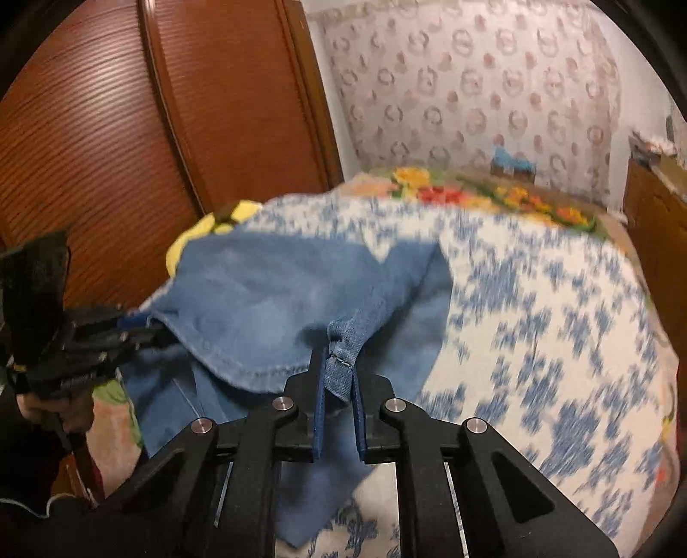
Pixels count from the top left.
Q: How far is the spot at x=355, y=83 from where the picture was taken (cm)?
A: 168.0
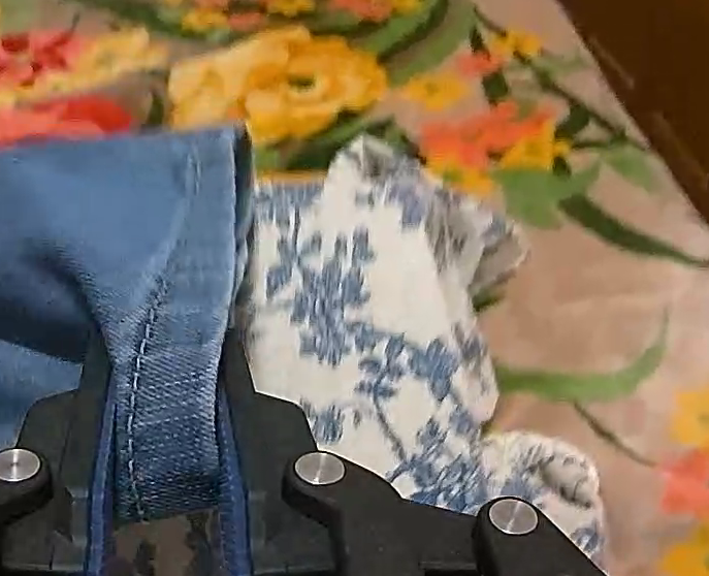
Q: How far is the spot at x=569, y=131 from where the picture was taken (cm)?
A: 76.6
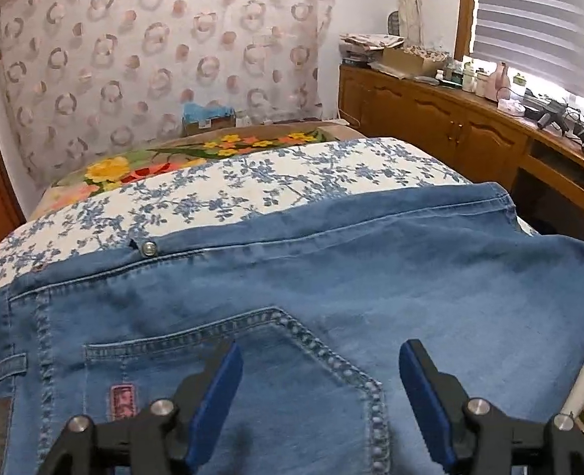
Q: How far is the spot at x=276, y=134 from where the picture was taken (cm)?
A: 135.1
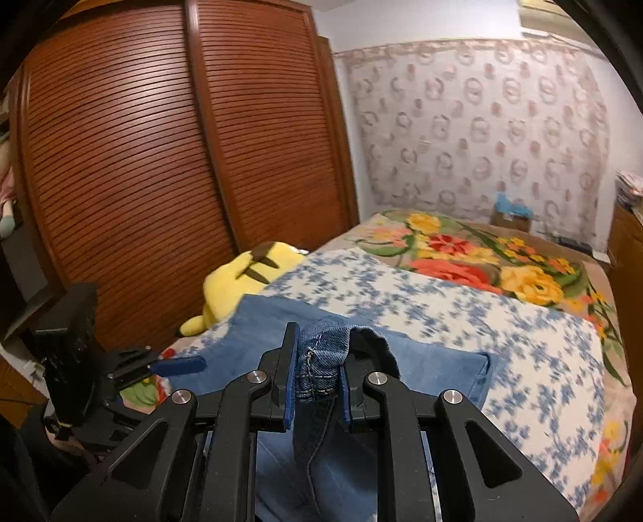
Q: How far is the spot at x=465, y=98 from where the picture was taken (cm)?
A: 128.6
